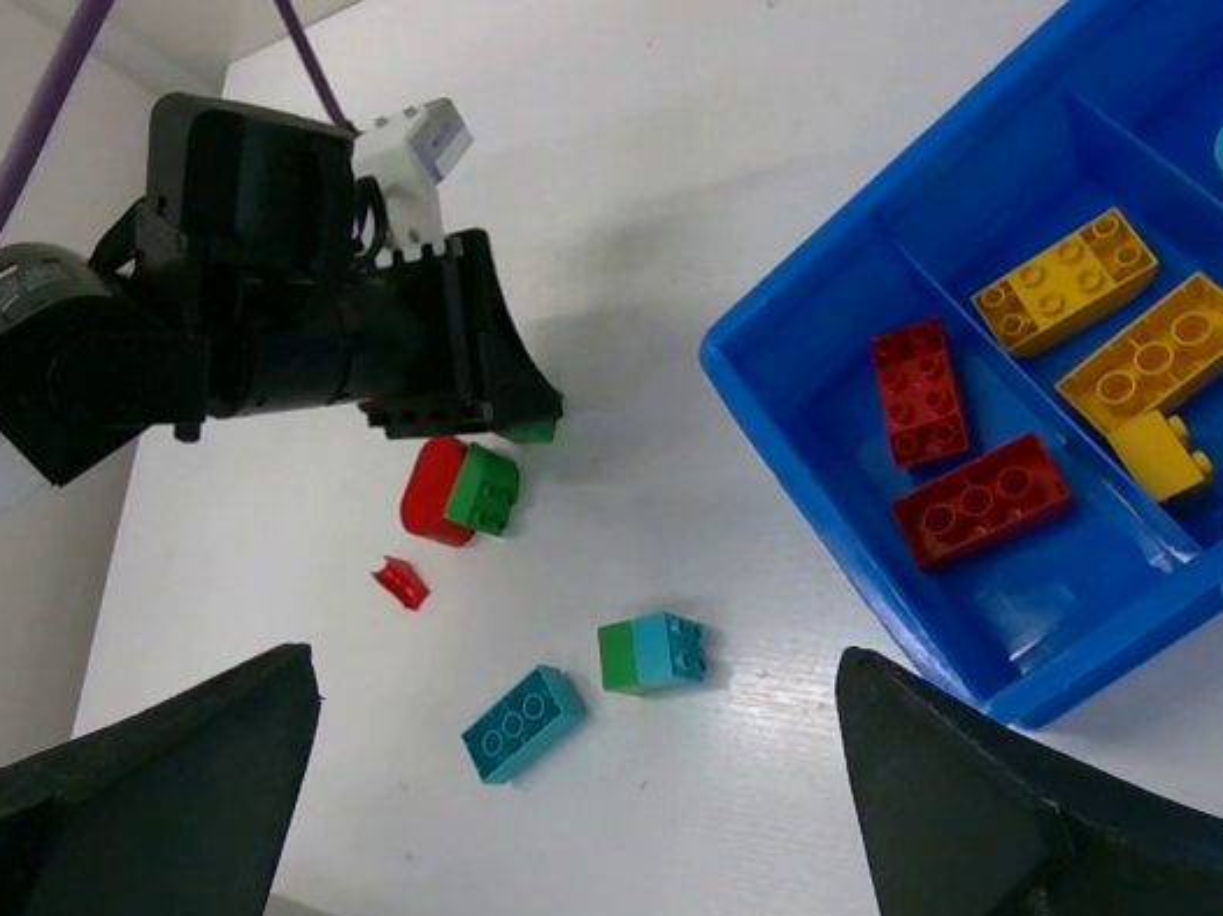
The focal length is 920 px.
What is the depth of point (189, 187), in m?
0.32
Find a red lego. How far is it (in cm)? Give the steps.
Position in the image: (1010, 489)
Edge pixels: (907, 539), (1056, 467)
Size in pixels = √((1056 − 907)² + (539 − 467)²) = 165 px
True size ≈ 6.3 cm
Depth = focal length × true size ÷ size in pixels = 920 × 6.3 ÷ 165 = 35.1 cm
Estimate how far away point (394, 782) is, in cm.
54.2
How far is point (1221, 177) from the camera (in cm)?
33.7
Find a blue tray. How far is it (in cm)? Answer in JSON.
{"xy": [1107, 105], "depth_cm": 36.3}
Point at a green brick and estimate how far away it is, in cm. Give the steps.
Position in the image: (487, 487)
Edge pixels: (472, 529), (499, 454)
Size in pixels = √((499 − 472)² + (529 − 454)²) = 80 px
True size ≈ 4.6 cm
Depth = focal length × true size ÷ size in pixels = 920 × 4.6 ÷ 80 = 52.9 cm
